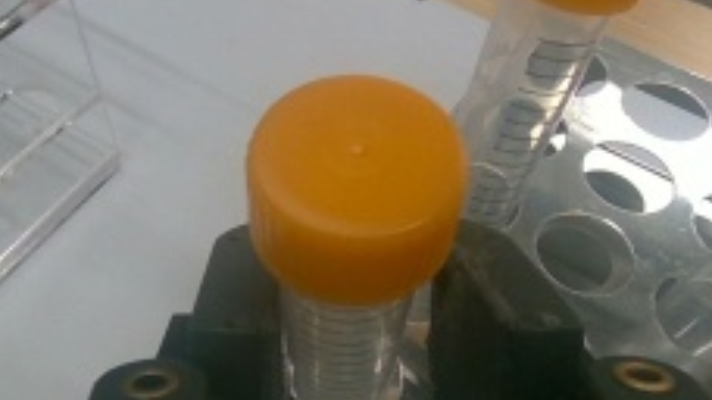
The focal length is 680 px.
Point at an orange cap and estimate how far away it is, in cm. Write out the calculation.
Location: (357, 154)
Endpoints: (356, 76), (356, 304)
Apparent size = 304 - 76 = 228 px
Actual size ≈ 2.0 cm
Depth = focal length · actual size / apparent size = 680 · 2.0 / 228 = 6.0 cm
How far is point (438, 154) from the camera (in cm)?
5.6
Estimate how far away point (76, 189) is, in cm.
21.7
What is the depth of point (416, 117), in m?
0.057
